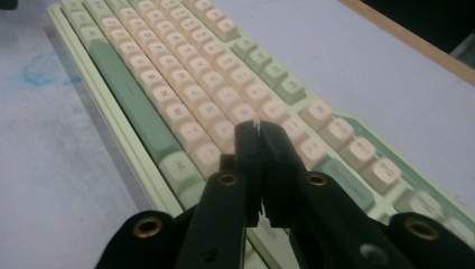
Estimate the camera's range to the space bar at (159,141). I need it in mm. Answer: approx. 147mm
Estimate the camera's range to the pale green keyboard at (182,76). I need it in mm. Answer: approx. 180mm
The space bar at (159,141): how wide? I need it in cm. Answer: approx. 1.8cm
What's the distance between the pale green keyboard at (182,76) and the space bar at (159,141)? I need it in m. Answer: approx. 0.058m
